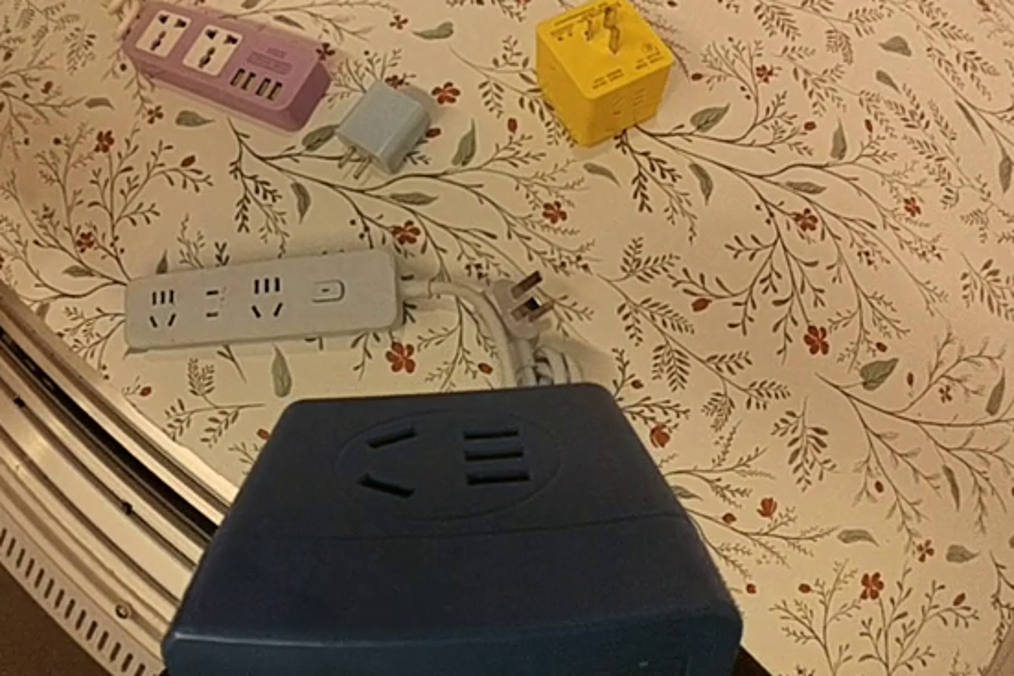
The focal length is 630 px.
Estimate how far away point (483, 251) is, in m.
0.367
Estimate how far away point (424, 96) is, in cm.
39.0
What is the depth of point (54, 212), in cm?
40.2
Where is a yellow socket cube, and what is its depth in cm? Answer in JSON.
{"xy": [604, 67], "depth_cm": 31.8}
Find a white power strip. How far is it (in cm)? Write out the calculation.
Location: (337, 293)
Opposite edges: (257, 262), (265, 339)
Size in pixels = √((265 - 257)² + (339 - 262)²) = 77 px
True size ≈ 4.4 cm
Distance = focal length × true size / size in pixels = 630 × 4.4 / 77 = 36.0 cm
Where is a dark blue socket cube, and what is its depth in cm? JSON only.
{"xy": [473, 566], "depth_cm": 6.1}
